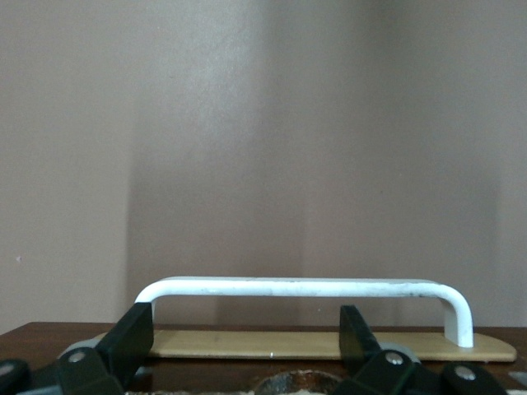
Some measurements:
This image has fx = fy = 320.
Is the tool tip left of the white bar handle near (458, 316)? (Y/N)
Y.
